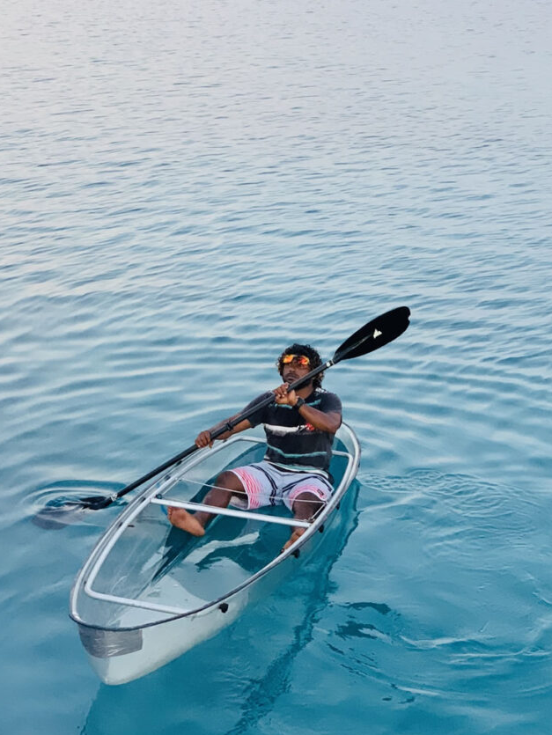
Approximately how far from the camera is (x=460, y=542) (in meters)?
8.00

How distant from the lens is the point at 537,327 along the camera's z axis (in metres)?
12.3

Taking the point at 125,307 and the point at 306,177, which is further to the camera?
the point at 306,177

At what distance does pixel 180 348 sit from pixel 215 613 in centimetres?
593

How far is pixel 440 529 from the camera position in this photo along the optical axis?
8.21 metres

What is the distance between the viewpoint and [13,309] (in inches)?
543

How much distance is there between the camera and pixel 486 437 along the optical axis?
382 inches

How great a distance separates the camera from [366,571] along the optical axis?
778 cm

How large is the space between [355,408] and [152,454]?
219 centimetres

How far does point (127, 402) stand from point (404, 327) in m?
3.45

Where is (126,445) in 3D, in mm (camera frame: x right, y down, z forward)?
(-1493, 781, 10027)

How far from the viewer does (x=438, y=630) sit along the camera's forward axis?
704cm

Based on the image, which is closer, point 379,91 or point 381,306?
point 381,306

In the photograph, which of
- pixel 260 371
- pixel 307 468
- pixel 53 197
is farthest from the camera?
pixel 53 197

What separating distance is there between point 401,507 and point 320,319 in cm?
486

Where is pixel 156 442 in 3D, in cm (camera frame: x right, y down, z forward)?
(-120, 75, 1005)

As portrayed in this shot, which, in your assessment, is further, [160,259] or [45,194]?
[45,194]

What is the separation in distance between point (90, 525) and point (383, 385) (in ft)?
12.6

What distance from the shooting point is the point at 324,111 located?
24.0 m

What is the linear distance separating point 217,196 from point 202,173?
1.57 m

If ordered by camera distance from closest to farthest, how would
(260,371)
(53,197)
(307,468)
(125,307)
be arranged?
(307,468), (260,371), (125,307), (53,197)

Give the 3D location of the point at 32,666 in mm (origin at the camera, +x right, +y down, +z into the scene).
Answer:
(-1688, 2072, 6996)

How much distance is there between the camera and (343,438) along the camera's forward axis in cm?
905
